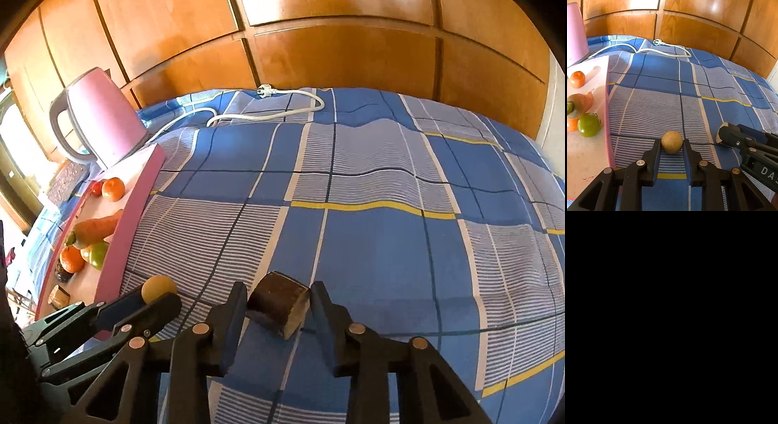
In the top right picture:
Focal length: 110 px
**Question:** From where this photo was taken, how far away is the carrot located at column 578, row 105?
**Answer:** Looking through the camera, the carrot located at column 578, row 105 is about 8.2 centimetres away.

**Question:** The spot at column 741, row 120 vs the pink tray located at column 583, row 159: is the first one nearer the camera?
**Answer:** no

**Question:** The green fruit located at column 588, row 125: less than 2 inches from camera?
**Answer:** no

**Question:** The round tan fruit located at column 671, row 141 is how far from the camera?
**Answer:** The camera sees the round tan fruit located at column 671, row 141 at a depth of 10.8 centimetres.

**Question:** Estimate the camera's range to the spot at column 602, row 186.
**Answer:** Looking through the camera, the spot at column 602, row 186 is about 4.6 centimetres away.

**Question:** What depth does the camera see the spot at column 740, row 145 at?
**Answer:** In camera coordinates, the spot at column 740, row 145 has a depth of 9.3 centimetres.

